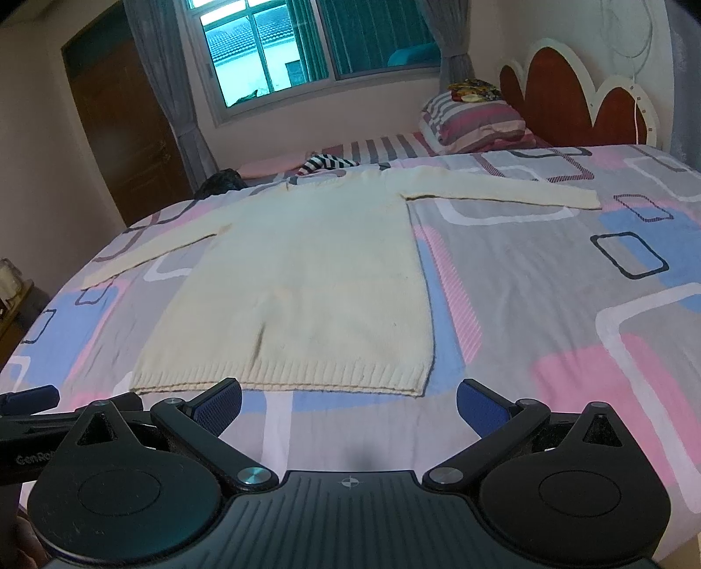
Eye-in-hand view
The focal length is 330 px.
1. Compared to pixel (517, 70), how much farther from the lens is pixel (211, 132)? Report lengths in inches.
24 in
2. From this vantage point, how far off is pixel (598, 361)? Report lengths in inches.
10 in
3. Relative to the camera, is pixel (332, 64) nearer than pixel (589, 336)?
No
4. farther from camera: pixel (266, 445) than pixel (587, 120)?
No
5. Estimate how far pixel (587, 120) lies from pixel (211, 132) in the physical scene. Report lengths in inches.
94 in
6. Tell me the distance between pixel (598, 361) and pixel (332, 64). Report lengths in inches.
92 in
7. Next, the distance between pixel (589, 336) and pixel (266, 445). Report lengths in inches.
13 in
